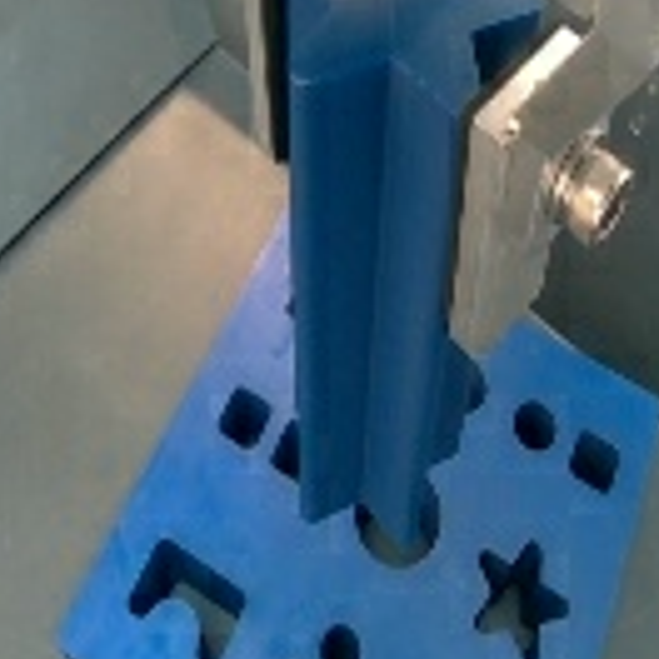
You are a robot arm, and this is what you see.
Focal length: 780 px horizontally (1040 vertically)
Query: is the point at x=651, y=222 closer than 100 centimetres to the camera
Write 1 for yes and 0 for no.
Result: 1
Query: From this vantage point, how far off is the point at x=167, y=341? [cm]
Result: about 48.8 centimetres
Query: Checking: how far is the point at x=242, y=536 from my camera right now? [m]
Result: about 0.384 metres
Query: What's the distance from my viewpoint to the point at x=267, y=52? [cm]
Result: about 13.8 centimetres
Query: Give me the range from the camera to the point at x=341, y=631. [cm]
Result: about 36.8 centimetres
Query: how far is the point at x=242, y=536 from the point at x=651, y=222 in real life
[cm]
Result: about 25.3 centimetres
